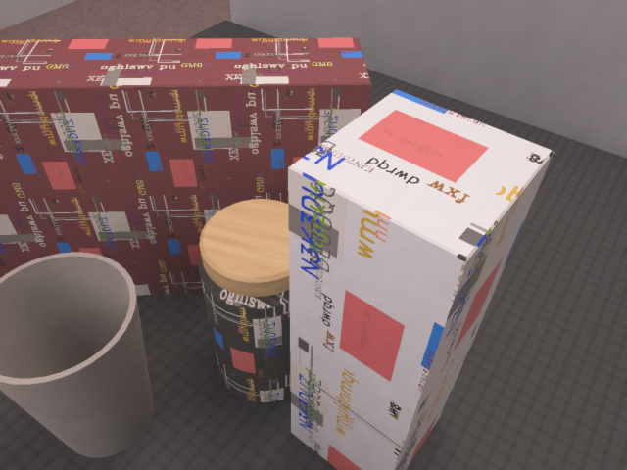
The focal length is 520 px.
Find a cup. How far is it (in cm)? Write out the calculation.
Position in the image: (65, 333)
Edge pixels: (54, 255), (86, 455)
Size in the image = √((86 - 54)² + (455 - 255)²) = 203 px
True size ≈ 12.3 cm
Depth = focal length × true size / size in the image = 520 × 12.3 / 203 = 31.5 cm
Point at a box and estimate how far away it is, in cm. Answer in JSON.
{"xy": [396, 271], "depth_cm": 17.8}
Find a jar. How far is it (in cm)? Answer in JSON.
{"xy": [249, 297], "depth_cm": 27.1}
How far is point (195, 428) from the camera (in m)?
0.34
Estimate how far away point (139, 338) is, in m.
0.28
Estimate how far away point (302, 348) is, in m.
0.26
